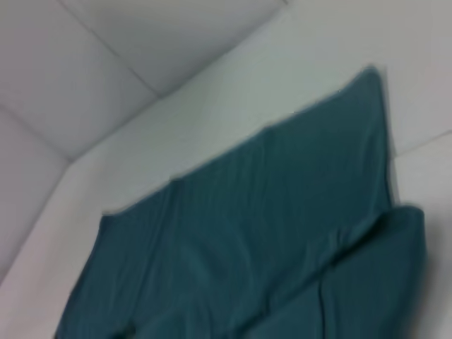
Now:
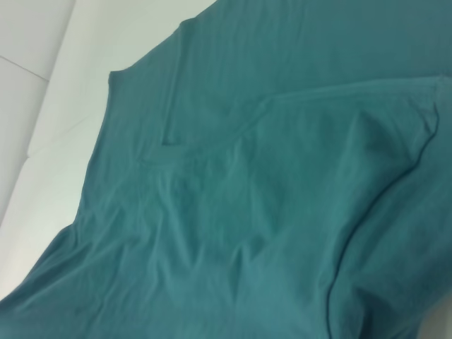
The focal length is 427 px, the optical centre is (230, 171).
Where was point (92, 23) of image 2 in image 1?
[64, 222]
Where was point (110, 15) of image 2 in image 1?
[82, 219]
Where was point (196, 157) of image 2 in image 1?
out of view
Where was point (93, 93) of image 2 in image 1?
[49, 300]
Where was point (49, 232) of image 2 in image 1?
out of view
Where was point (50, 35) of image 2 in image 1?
[21, 226]
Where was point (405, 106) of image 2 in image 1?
out of view
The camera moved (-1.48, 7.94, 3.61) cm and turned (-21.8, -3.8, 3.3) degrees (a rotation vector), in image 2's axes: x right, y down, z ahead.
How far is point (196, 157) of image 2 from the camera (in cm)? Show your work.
Same point in image 1: out of view, so can't triangulate
Estimated depth ≈ 42.4 cm
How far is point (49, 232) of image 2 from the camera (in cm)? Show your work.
Same point in image 1: out of view, so can't triangulate
Estimated depth ≈ 67.2 cm
